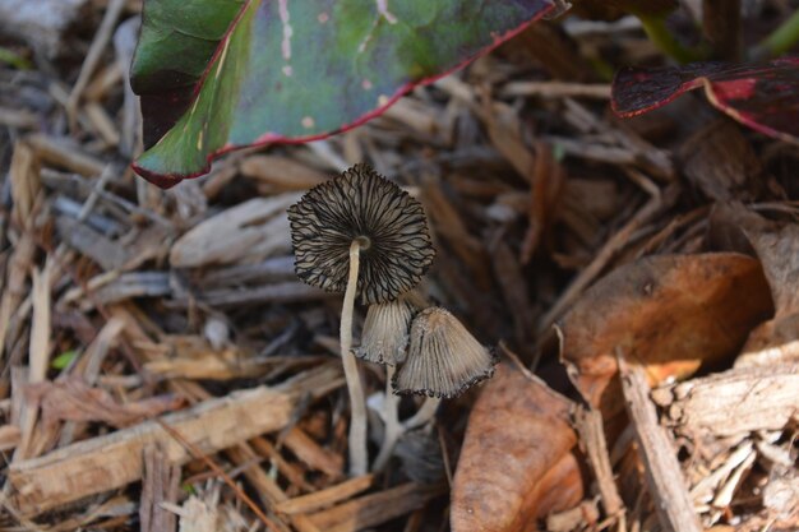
**Question:** What does the twig located at (600, 262) measure across?
**Answer:** ~3 millimeters

**Question:** the small mushroom located at (360, 259), width
**Answer:** ~27 millimeters

**Question:** Is it the small mushroom located at (360, 259) or the twig located at (600, 262) that's farther from the camera?
**Answer:** the twig

